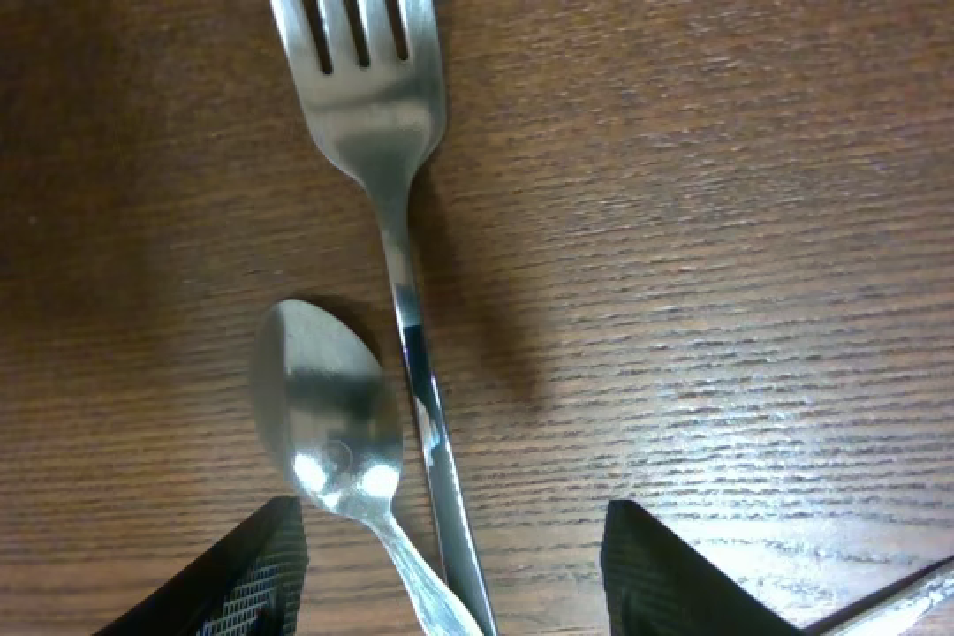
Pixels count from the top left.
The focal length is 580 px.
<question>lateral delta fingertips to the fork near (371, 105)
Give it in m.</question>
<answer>0.013 meters left</answer>
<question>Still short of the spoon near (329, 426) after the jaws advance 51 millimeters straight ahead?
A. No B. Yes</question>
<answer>A.</answer>
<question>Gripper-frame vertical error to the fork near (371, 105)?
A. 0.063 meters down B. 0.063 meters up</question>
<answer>B.</answer>
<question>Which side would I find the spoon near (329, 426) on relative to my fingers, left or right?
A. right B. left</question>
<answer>B.</answer>
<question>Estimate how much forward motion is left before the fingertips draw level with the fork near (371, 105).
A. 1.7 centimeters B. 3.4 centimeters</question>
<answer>B.</answer>
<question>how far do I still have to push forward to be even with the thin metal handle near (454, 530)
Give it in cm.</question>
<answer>2.1 centimeters</answer>
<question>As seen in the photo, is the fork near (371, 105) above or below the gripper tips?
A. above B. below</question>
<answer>A.</answer>
